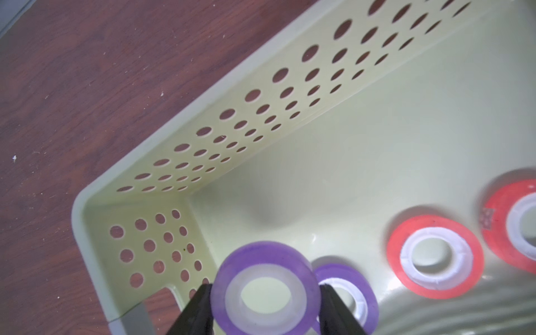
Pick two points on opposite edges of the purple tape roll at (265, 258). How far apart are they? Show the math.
Physical size ≈ 4.6 cm
Edges: (212, 288), (319, 288)
Size in pixels = 319 - 212 = 107 px
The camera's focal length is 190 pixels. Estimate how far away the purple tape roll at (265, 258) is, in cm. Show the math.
Distance = focal length · physical size / size in pixels = 190 · 4.6 / 107 = 8.2 cm
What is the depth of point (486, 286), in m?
0.127
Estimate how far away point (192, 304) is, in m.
0.077
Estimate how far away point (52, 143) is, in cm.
22.4
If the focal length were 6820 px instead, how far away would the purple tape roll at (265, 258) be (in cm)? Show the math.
Distance = focal length · physical size / size in pixels = 6820 · 4.6 / 107 = 293.2 cm
